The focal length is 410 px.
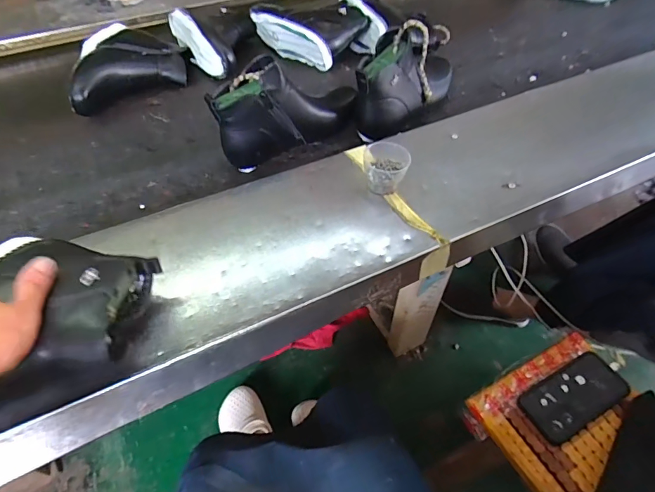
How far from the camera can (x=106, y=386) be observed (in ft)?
1.353

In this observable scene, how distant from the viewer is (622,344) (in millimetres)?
946

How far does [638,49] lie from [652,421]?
0.758 metres

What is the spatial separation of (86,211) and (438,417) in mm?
1005

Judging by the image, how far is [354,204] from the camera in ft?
1.862

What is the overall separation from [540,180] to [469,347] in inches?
29.54

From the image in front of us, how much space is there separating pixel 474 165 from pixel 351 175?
19.4 centimetres

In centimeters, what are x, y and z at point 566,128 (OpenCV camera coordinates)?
(38.1, -18.7, 65.3)

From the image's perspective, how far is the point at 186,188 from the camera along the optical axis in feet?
2.138

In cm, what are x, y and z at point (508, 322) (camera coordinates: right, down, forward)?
(55.6, 23.6, 125.4)

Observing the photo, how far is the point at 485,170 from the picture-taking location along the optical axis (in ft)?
2.027

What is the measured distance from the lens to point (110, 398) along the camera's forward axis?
1.340ft

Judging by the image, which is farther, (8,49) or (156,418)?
(156,418)

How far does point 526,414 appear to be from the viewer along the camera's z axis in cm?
61.7

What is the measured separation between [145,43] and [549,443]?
0.998m

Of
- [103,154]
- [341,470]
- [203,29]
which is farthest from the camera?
[203,29]

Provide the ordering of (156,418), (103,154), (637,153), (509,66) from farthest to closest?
(156,418), (509,66), (103,154), (637,153)

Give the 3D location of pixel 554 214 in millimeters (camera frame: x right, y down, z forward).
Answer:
(354, -49, 635)

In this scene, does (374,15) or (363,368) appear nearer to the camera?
(374,15)

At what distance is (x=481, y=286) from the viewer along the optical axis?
1.237 metres

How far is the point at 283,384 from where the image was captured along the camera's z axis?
1166mm

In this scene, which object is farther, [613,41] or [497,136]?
[613,41]

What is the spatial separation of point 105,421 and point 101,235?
0.230 metres
